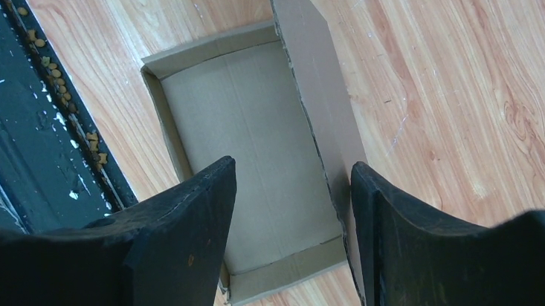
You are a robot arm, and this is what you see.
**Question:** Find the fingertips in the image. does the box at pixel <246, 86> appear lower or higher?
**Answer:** higher

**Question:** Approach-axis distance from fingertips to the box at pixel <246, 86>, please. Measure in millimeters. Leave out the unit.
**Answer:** 125

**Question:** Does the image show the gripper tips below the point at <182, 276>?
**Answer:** no

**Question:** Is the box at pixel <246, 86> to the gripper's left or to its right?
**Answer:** left

